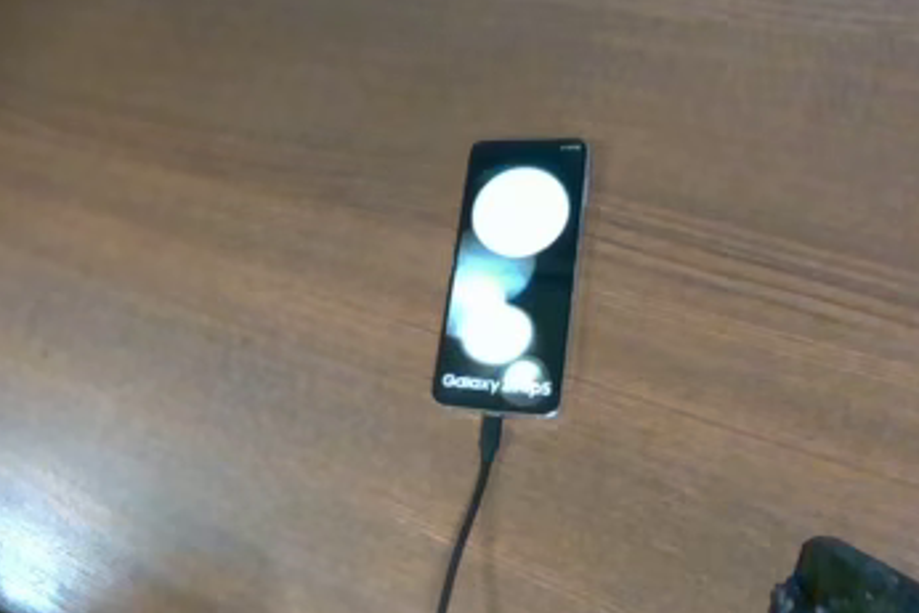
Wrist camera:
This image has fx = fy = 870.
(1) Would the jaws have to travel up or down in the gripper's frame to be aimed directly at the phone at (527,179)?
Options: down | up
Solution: down
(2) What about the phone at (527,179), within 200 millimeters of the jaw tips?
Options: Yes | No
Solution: No
